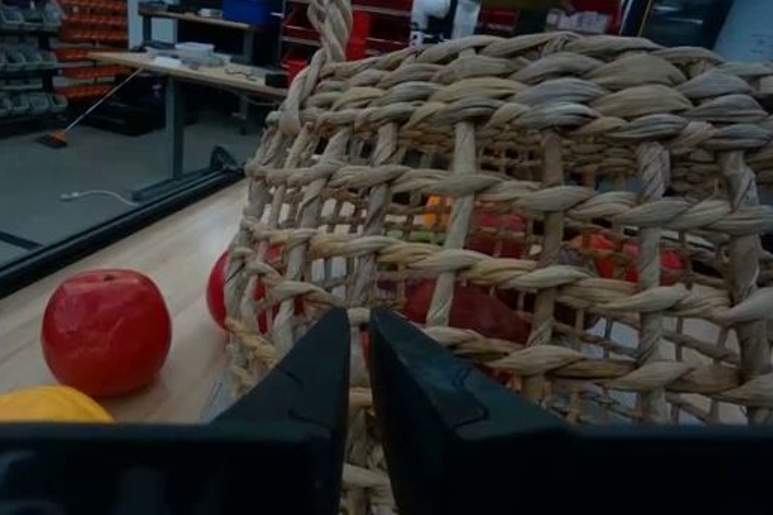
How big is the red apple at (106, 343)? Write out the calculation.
Actual size ≈ 7.6 cm
Opposite edges: (106, 271), (106, 395)
Size in the image = 395 - 271 = 124 px
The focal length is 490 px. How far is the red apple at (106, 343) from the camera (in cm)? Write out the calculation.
Distance = focal length * actual size / size in the image = 490 * 7.6 / 124 = 30.0 cm
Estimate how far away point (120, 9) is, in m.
3.81
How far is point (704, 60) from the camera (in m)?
0.13
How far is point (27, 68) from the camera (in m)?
3.20
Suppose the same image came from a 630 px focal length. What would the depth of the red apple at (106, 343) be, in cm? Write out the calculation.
Distance = focal length * actual size / size in the image = 630 * 7.6 / 124 = 38.6 cm
